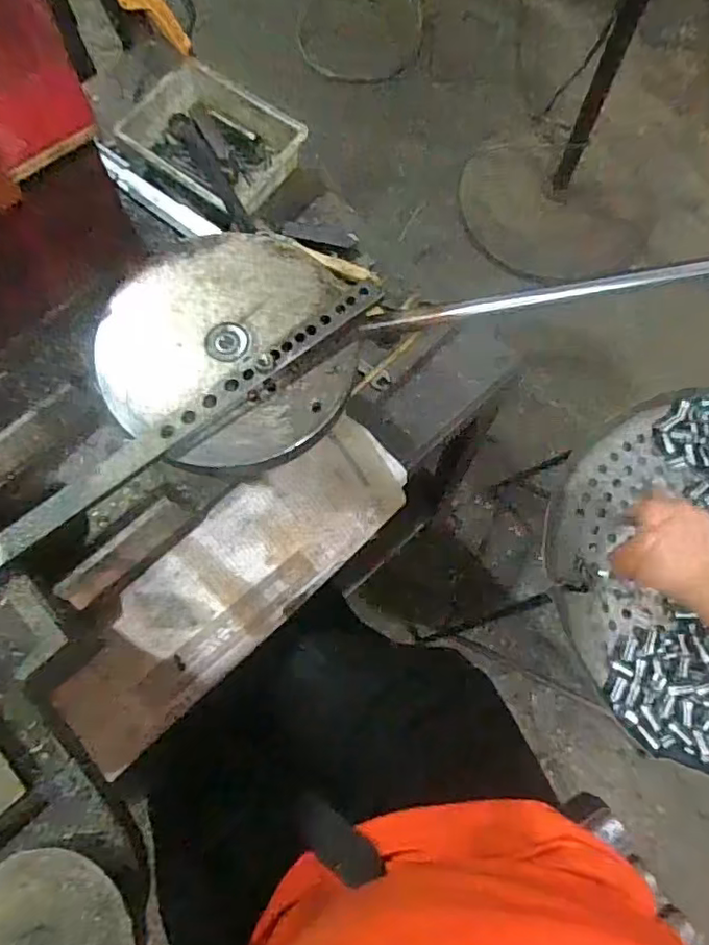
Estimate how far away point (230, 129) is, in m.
0.628
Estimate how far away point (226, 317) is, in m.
0.449
